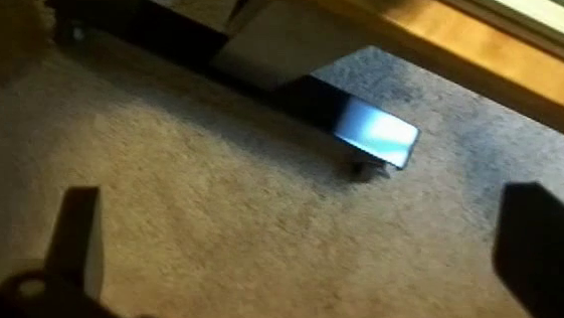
Q1. how far away is the spot at pixel (373, 83) from the camera in this shot
[A] 1.38 m
[B] 0.29 m
[C] 0.64 m
[D] 2.99 m
A1. A

Q2. Which is nearer in depth, the spot at pixel (561, 240) or the spot at pixel (374, 92)?
[A] the spot at pixel (561, 240)
[B] the spot at pixel (374, 92)
A2. A

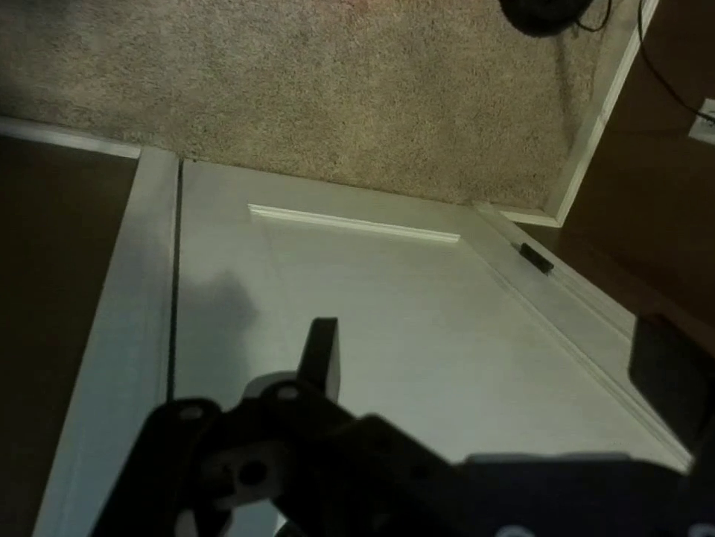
Q3. how far away is the spot at pixel (614, 200) from the camera in this shot
[A] 0.62 m
[B] 1.08 m
[C] 0.35 m
A3. B

Q4. Which is nearer in depth, the spot at pixel (51, 163) or the spot at pixel (398, 98)?
[A] the spot at pixel (398, 98)
[B] the spot at pixel (51, 163)
A4. B

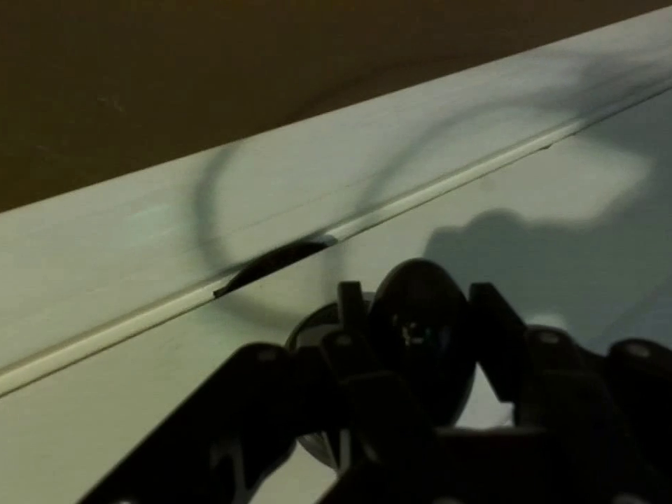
Q5. how far away is the spot at pixel (660, 373) from the camera in this shot
[A] 0.11 m
[B] 0.04 m
[C] 0.06 m
[D] 0.08 m
A5. A

Q6. Which is nearer in depth, the spot at pixel (187, 192) or the spot at pixel (573, 113)?
[A] the spot at pixel (573, 113)
[B] the spot at pixel (187, 192)
A6. B

